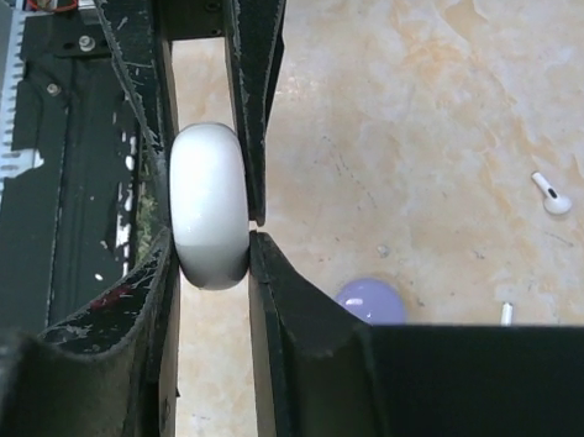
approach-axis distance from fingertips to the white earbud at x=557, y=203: 11.8 cm
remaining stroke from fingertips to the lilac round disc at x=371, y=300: 6.6 cm
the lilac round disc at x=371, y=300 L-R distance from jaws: right: 9.7 cm
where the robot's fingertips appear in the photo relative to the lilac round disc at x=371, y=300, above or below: above
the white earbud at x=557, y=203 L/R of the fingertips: right
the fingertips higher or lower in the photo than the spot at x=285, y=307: higher
